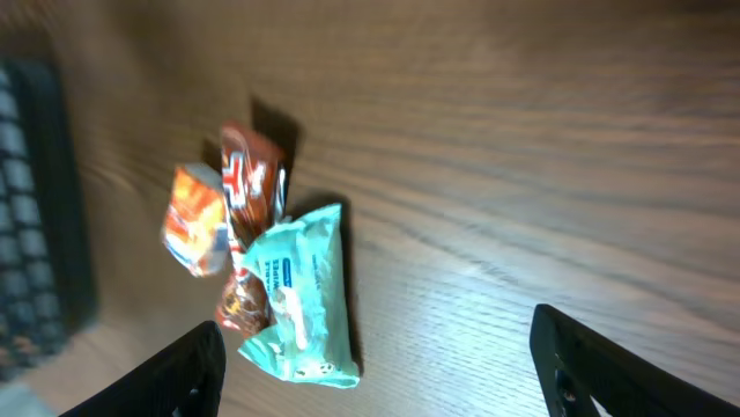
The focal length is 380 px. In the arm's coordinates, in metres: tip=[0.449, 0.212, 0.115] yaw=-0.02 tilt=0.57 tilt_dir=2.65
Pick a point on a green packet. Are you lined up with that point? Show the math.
Green packet: pixel (298, 349)
Spot straight below the gripper: (482, 237)
Error right in the image ≈ -0.098 m
Error up in the image ≈ -0.077 m
Image right, in the arm's axes = (cos(yaw), sin(yaw)) = (cos(-0.02), sin(-0.02)) = (1.000, -0.020)
Image up, in the arm's axes = (-sin(yaw), cos(yaw)) = (0.020, 1.000)
Move = error right × image right + error up × image up = -0.098 × (1.000, -0.020) + (-0.077) × (0.020, 1.000) = (-0.100, -0.075) m
Goal = tip + move = (0.449, 0.212) + (-0.100, -0.075) = (0.349, 0.137) m
Distance to move = √((-0.100)² + (-0.075)²) = 0.125 m
Lined up (within 0.02 m)? 0.125 ≥ 0.02, so no
